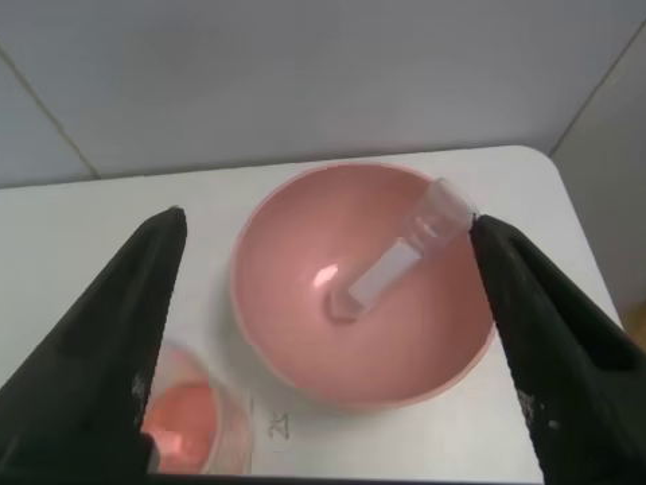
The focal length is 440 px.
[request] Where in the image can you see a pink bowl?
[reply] x=404, y=357
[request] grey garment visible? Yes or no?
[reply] no
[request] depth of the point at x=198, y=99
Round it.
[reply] 30 cm
